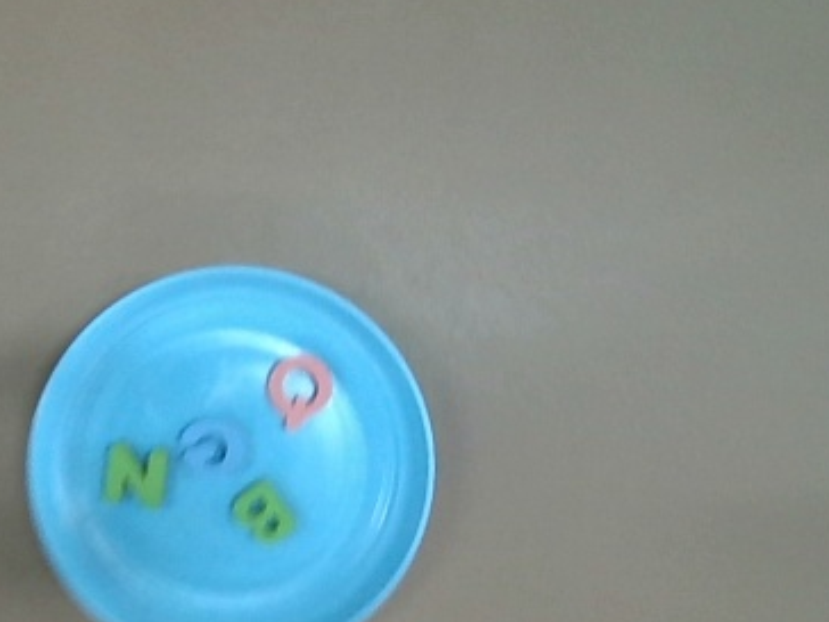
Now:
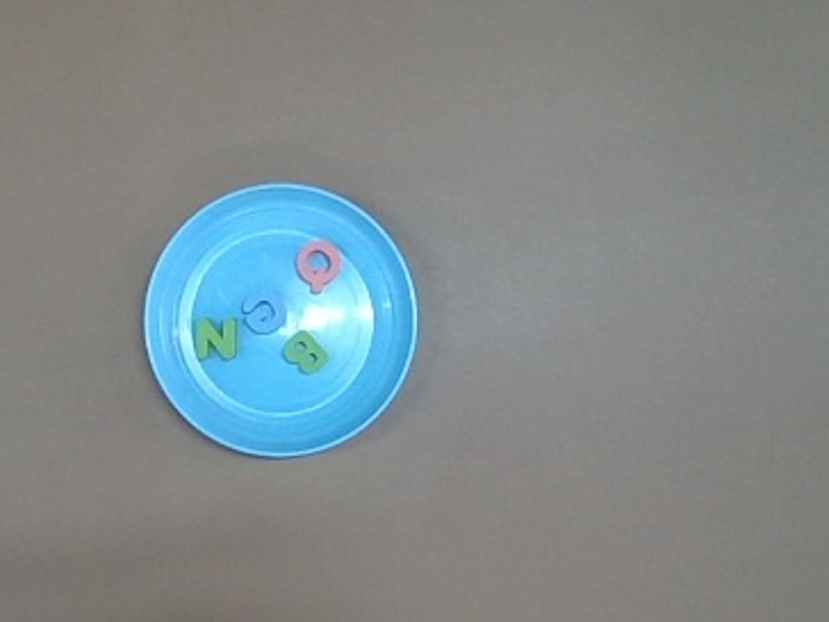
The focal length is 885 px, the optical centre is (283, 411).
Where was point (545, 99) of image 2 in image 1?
[654, 191]
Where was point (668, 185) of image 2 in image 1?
[800, 339]
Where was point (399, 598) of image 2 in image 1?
out of view
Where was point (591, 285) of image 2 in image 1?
[674, 465]
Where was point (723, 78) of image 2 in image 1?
out of view
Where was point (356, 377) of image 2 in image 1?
[333, 556]
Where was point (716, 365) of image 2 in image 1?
[821, 594]
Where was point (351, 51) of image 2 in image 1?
[389, 77]
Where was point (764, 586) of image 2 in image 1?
out of view
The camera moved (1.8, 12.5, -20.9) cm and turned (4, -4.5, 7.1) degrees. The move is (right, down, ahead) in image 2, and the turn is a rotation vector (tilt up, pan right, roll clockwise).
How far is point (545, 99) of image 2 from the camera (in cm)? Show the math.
Same point in image 1: (654, 191)
Lens distortion: small
Without the rotation = (654, 191) rotated by (-4, 4.5, -7.1) degrees = (704, 200)
Shift in x = 704 - 545 = 159 px
Pixels from centre = 704 - 283 = 421 px
Depth = (focal length * move right - pixels from centre * move ahead) / shift = (885 * 1.8 - 421 * (-20.9)) / 159 = (1593 - (-8798.9)) / 159 = 10391.9 / 159 = 65.4 cm
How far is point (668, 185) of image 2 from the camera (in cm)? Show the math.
Same point in image 1: (800, 339)
Lens distortion: small
Without the rotation = (800, 339) rotated by (-4, 4.5, -7.1) degrees = (884, 328)
Shift in x = 884 - 668 = 216 px
Pixels from centre = 884 - 283 = 601 px
Depth = (focal length * move right - pixels from centre * move ahead) / shift = (885 * 1.8 - 601 * (-20.9)) / 216 = (1593 - (-12560.9)) / 216 = 14153.9 / 216 = 65.5 cm
